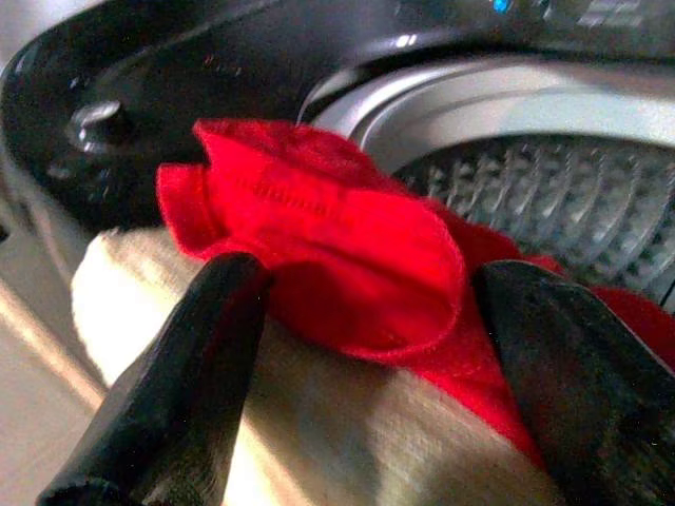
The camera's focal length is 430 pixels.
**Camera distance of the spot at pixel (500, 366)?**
Roughly 9.0 centimetres.

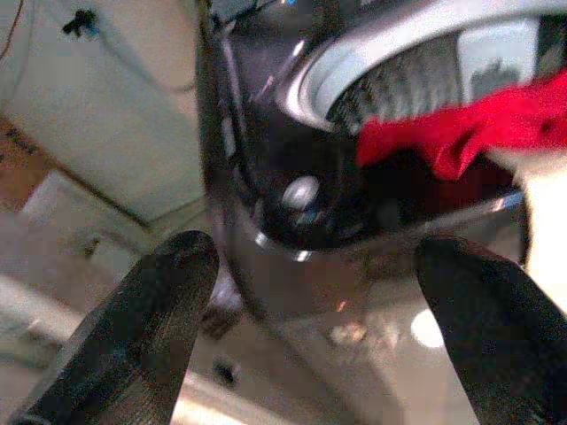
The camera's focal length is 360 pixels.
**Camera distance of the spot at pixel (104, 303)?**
Roughly 6.9 centimetres.

